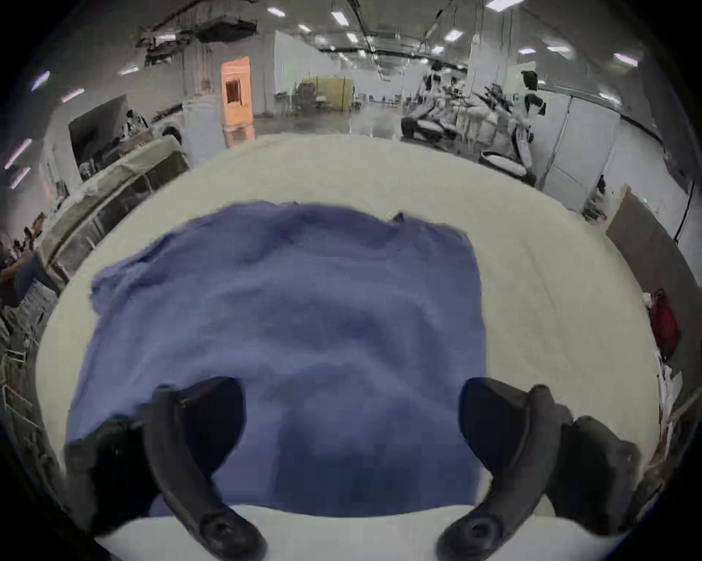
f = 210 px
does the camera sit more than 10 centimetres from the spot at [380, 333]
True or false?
true
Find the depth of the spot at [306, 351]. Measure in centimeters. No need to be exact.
Maybe 12 centimetres.
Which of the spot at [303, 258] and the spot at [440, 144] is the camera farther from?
It's the spot at [440, 144].
